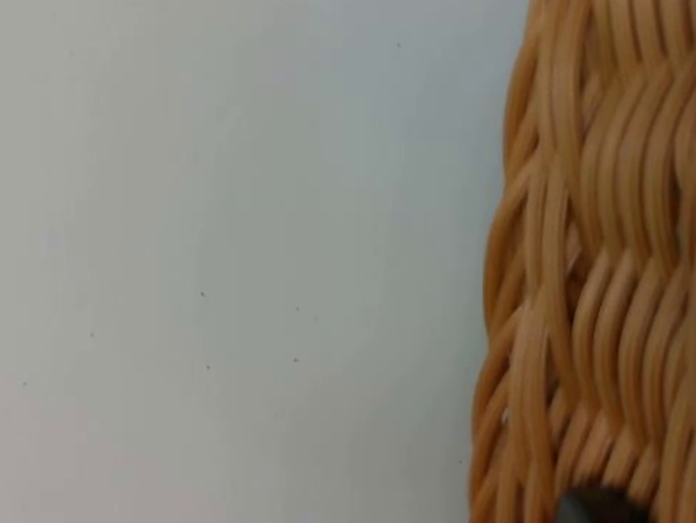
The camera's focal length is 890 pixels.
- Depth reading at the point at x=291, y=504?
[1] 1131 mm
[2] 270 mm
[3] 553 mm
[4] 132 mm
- 2
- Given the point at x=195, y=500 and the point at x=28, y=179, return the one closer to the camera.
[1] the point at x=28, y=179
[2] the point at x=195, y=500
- 1
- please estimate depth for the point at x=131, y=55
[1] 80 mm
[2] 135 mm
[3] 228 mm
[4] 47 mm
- 3
